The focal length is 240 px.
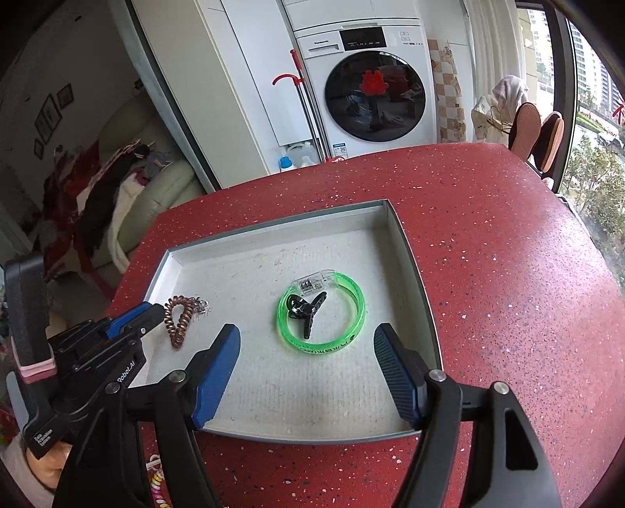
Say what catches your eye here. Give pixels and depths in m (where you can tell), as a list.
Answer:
- shallow white tray (273,229): 0.265 m
- small pastel coil (158,483)
- green translucent bangle (322,312)
- copper spiral hair tie (178,317)
- red speckled table (488,254): 0.195 m

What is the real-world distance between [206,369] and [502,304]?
0.228m

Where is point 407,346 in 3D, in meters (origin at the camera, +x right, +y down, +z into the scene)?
(0.079, 0.061, 0.168)

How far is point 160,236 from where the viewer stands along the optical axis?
41.3cm

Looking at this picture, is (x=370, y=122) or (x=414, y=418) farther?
(x=370, y=122)

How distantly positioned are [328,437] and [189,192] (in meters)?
1.144

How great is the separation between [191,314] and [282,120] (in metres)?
1.185

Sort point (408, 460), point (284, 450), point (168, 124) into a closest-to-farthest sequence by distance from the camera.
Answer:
1. point (408, 460)
2. point (284, 450)
3. point (168, 124)

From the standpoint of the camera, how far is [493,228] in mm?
211

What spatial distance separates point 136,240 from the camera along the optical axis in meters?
0.848

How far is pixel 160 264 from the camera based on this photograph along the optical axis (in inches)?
10.92

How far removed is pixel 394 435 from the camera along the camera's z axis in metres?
0.106

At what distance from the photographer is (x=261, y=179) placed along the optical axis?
415mm

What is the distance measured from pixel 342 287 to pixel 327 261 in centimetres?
3.7

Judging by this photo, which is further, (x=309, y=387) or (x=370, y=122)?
(x=370, y=122)

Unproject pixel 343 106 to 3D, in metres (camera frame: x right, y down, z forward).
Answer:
(0.184, -0.774, 0.965)

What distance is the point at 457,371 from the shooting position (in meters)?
0.144

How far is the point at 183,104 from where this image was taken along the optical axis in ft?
2.425
